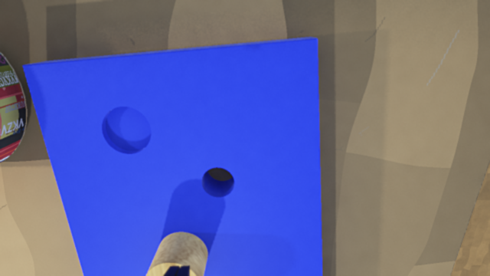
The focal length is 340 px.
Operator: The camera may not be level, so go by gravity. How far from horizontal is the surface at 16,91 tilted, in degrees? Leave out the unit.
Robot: 90
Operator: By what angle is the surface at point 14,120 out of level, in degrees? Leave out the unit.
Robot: 90
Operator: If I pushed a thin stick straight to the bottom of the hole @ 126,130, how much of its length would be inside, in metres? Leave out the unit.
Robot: 0.004
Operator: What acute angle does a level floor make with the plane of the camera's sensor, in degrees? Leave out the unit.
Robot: 19
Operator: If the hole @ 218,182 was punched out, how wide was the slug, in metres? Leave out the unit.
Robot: 0.018
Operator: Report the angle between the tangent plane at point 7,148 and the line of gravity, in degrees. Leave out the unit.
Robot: 1
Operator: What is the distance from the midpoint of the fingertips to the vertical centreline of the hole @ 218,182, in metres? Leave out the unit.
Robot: 0.012
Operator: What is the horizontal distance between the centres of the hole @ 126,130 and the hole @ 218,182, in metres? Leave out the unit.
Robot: 0.054
